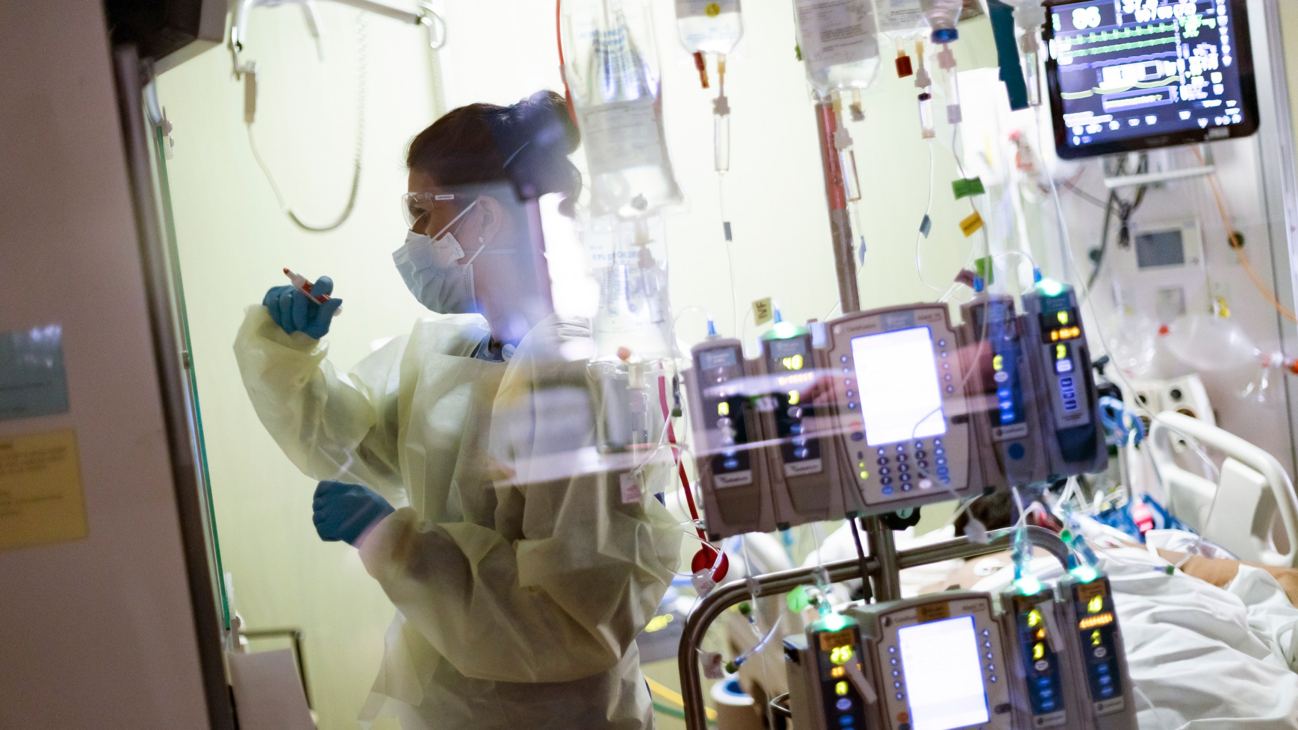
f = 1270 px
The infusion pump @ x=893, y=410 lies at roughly 1.72m from the camera.
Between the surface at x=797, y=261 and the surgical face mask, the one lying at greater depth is the surface at x=797, y=261.
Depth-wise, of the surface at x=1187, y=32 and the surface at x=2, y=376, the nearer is the surface at x=2, y=376.
